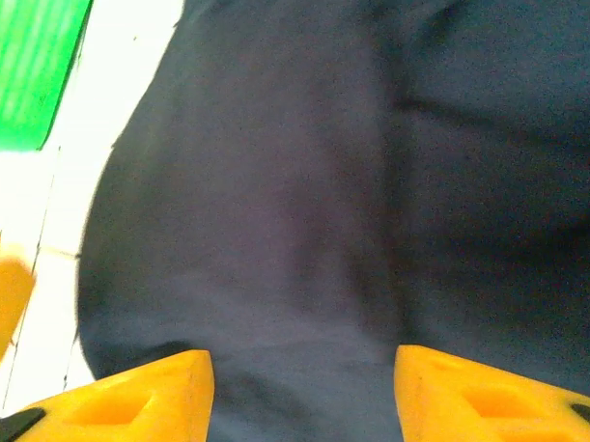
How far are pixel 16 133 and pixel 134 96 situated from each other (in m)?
0.149

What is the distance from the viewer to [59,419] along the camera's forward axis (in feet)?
0.197

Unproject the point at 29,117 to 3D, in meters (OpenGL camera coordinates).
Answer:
(-0.264, 0.103, -0.377)

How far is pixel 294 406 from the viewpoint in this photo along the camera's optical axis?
0.567 feet

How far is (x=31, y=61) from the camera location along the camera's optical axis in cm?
36.3

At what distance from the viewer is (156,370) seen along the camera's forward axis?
0.255 feet

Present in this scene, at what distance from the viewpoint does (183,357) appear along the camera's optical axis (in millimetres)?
84

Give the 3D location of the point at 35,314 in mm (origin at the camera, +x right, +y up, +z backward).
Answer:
(-247, -89, -357)

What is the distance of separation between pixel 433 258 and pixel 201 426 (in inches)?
4.10

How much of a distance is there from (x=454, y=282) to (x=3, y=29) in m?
0.416

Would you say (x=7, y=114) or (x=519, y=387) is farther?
(x=7, y=114)

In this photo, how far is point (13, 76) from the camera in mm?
354

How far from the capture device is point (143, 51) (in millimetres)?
331

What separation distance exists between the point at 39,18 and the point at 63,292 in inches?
10.10

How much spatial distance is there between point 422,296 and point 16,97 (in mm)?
408

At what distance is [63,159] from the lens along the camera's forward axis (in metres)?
0.379

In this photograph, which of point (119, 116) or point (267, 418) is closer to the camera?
point (267, 418)

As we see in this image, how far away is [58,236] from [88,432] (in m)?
0.358

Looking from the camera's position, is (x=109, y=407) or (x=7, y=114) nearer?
(x=109, y=407)

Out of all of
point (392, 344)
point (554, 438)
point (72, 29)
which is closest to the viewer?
point (554, 438)

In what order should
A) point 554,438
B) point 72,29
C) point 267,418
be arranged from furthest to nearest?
1. point 72,29
2. point 267,418
3. point 554,438

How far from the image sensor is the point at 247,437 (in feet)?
0.596

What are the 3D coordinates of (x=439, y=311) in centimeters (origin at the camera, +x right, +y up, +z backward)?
(5.5, -3.4, -14.4)
